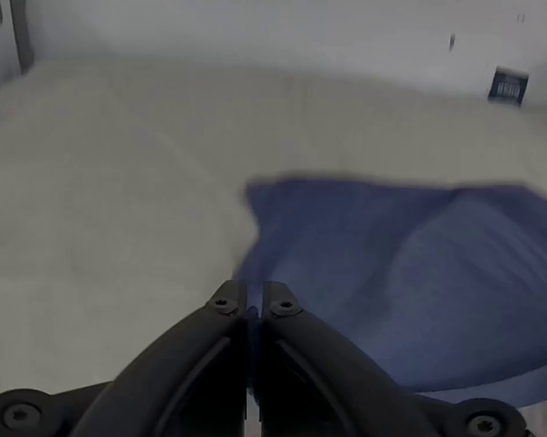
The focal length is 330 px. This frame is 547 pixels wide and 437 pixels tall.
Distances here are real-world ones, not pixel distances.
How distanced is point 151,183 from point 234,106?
31.7 cm

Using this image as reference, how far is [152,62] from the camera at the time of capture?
0.89m

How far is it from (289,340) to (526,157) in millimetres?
907

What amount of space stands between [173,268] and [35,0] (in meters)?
1.24

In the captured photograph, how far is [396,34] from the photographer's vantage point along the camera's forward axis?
36.21 inches

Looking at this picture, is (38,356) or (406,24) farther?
(406,24)

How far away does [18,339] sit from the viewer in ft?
0.94

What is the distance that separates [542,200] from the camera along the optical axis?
56.1 centimetres

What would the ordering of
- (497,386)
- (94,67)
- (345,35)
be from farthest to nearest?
(345,35)
(94,67)
(497,386)

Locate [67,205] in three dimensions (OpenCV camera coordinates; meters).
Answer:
(-0.303, -0.004, 0.435)

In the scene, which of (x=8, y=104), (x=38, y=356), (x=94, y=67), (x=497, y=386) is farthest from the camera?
(x=94, y=67)

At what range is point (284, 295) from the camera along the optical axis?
0.10 meters

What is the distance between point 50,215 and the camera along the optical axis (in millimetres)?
416

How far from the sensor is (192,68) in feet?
2.89

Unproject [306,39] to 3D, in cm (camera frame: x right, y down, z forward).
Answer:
(11.2, -56.7, 95.3)

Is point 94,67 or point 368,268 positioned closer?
point 368,268

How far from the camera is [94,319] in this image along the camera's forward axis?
32.9 cm

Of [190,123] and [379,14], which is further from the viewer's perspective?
[379,14]

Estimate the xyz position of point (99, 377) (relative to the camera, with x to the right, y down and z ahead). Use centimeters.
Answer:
(-16.6, 16.9, 28.5)

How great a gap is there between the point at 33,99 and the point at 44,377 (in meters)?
0.70

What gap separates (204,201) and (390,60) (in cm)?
86.5

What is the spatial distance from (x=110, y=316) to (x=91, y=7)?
110.1cm

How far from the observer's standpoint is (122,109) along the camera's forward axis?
65.2 cm
